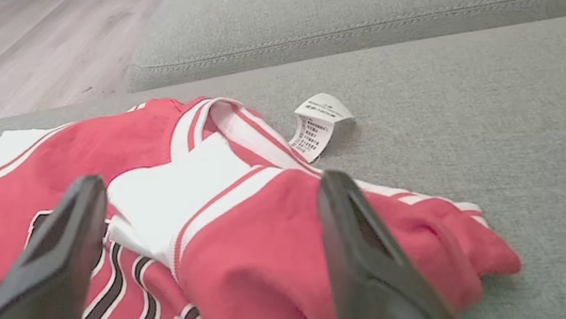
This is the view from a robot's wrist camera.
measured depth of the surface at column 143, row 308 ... 20 centimetres.
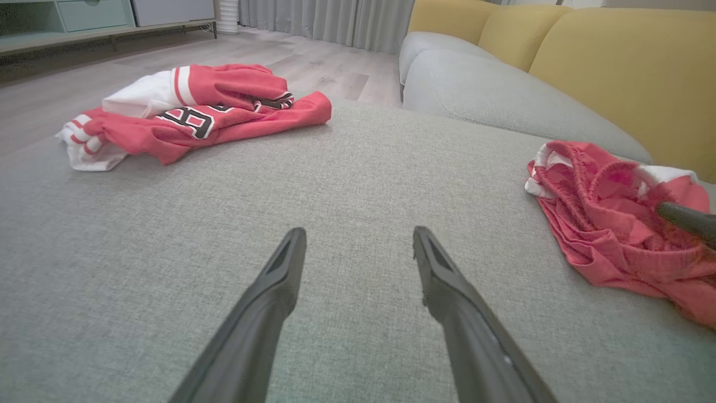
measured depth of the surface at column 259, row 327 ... 7 centimetres.
